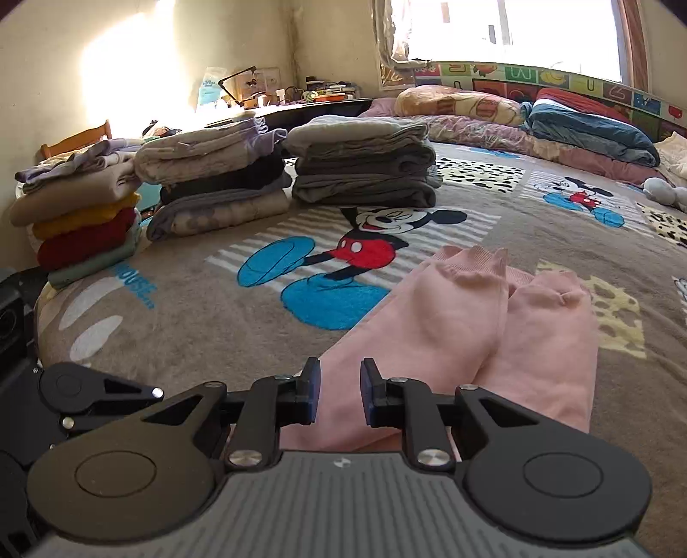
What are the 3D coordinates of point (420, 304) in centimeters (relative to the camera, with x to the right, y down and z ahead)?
(6.1, 1.1, 23.5)

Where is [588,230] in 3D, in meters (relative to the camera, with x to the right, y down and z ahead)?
(0.399, -0.094, 0.389)

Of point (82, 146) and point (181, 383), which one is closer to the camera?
point (181, 383)

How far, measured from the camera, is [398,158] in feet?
1.613

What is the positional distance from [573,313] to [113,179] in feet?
1.879

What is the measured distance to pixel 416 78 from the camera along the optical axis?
143.8cm

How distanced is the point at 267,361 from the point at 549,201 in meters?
0.589

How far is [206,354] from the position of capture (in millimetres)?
254

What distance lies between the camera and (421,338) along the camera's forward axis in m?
0.209

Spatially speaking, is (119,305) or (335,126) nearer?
(119,305)

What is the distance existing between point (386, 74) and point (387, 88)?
9.2cm

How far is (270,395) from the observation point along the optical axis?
8.1 centimetres

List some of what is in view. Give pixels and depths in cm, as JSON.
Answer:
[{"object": "trousers", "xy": [493, 326], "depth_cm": 20.6}]

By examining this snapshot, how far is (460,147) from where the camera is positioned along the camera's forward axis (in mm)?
1044

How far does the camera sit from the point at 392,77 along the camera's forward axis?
1.522 meters

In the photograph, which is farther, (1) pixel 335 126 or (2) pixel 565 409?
(1) pixel 335 126

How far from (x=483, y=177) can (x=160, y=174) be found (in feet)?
2.187

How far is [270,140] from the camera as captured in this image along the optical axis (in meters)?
0.471
